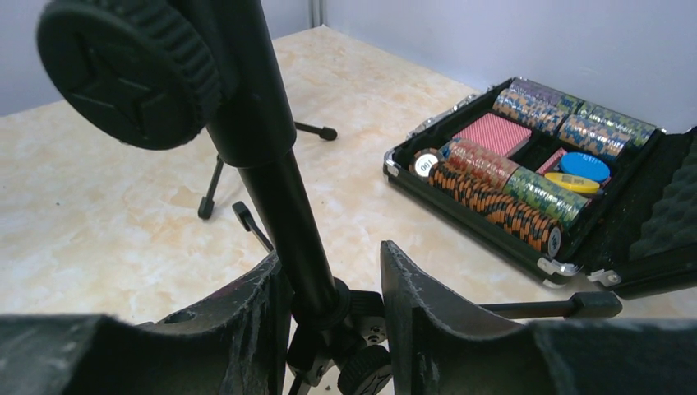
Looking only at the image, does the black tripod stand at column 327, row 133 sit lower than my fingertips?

No

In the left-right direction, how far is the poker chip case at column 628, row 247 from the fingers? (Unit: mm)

Right by 234 millimeters

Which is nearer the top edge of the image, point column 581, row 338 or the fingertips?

The fingertips

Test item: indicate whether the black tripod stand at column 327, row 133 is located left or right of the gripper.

Left

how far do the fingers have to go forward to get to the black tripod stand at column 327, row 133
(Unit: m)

0.278 meters

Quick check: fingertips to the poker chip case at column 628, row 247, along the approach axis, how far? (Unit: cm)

7.6 centimeters

